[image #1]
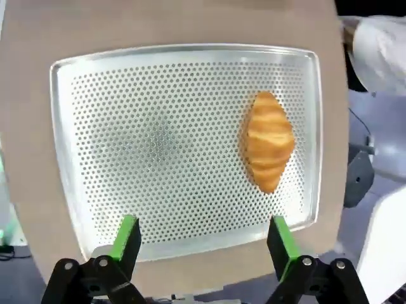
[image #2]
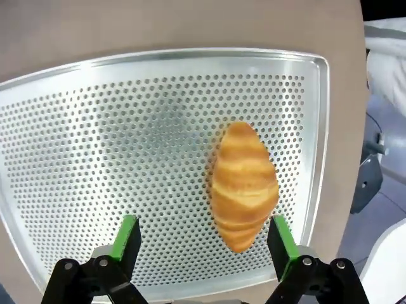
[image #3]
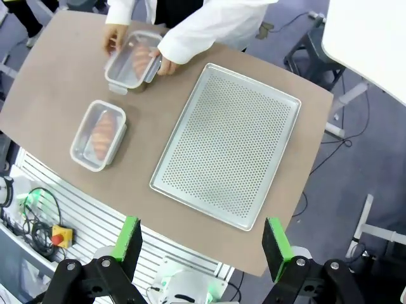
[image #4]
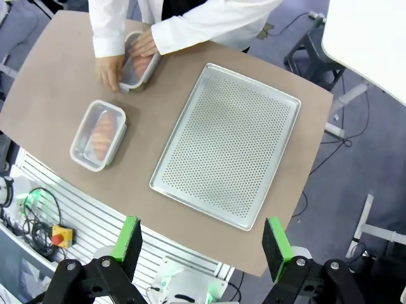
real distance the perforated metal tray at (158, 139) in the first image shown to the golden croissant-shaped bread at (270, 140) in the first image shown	15 cm
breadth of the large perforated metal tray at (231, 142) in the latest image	31 cm
